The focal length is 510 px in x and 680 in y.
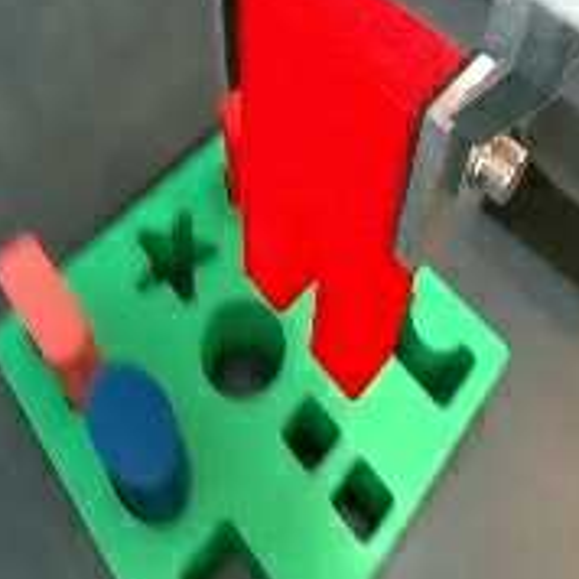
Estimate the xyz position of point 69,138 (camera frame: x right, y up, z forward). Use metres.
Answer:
(-0.166, 0.086, 0.379)

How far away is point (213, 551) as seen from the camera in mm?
293

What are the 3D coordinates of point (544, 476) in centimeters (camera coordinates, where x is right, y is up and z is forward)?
(17.0, -9.3, 34.2)

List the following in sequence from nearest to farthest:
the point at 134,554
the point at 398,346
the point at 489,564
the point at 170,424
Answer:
the point at 170,424
the point at 134,554
the point at 489,564
the point at 398,346

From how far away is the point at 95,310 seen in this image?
12.66 inches

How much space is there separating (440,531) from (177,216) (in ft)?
0.761

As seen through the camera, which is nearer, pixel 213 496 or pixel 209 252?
pixel 213 496

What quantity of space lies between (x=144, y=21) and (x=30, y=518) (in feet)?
0.937

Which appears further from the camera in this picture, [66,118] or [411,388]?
[66,118]

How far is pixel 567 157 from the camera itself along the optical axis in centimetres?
44.3

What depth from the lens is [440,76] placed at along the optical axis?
11.8 centimetres

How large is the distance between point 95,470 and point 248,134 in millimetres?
186

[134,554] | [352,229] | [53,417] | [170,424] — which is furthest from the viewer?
[53,417]

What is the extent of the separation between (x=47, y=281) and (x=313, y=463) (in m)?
0.181

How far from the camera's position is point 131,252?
34.0 cm

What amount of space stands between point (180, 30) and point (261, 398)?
0.837 feet

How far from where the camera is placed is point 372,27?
0.418 feet

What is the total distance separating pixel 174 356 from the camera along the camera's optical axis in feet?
1.024

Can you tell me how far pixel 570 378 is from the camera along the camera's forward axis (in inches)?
14.61

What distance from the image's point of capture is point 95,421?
0.241 m

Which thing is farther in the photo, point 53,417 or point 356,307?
point 53,417

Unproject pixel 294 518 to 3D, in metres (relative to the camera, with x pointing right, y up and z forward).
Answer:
(0.003, -0.091, 0.278)

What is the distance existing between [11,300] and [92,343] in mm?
44
